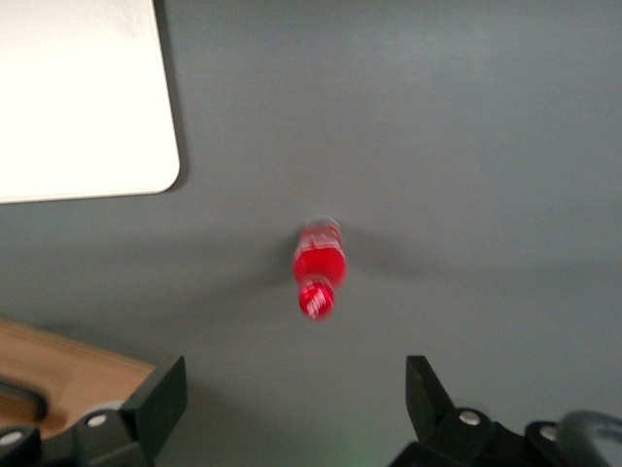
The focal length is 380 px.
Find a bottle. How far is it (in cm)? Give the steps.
Pixel: (318, 257)
Edge pixels: (293, 272), (345, 265)
Size in the image = √((345 − 293)² + (272 − 265)²) = 52 px
Real size ≈ 5.2 cm
Distance from the camera = focal length × real size ÷ size in the image = 380 × 5.2 ÷ 52 = 38.0 cm
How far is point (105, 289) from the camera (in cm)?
48.4
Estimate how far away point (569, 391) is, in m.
0.51
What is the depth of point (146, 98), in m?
0.42
